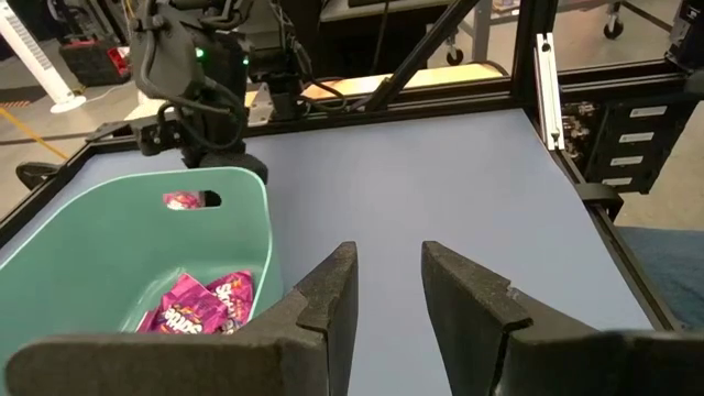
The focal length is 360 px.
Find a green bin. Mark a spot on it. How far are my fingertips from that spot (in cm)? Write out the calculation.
Where the fingertips would meet: pixel (387, 264), depth: about 11.0 cm
Green bin: pixel (91, 273), depth: about 32.2 cm
Ahead = object depth - fingertip depth = 32.2 - 11.0 = 21.2 cm
Right of the fingertips: about -25.0 cm
Down from the fingertips: about 4.6 cm
Distance = sqrt(ahead^2 + right^2 + down^2) = sqrt(21.2^2 + (-25.0)^2 + 4.6^2) = 33.1 cm
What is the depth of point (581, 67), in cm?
55.7
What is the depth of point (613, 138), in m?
0.542
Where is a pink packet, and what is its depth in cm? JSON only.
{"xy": [233, 287], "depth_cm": 34.8}
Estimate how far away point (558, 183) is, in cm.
40.3
